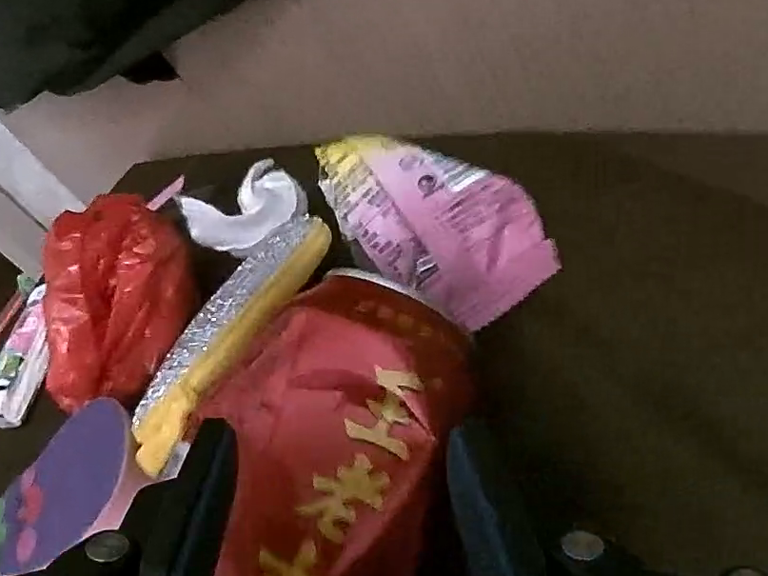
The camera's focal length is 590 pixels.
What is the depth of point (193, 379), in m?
0.175
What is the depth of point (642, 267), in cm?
17.0
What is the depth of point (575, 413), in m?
0.155
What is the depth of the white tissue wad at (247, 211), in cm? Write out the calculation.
Real size ~ 5.4 cm
Opposite edges: (191, 237), (300, 187)
Size in pixels = sqrt((300 - 191)**2 + (237 - 187)**2) = 120 px
Distance from the camera = focal length * real size / size in pixels = 590 * 5.4 / 120 = 26.6 cm
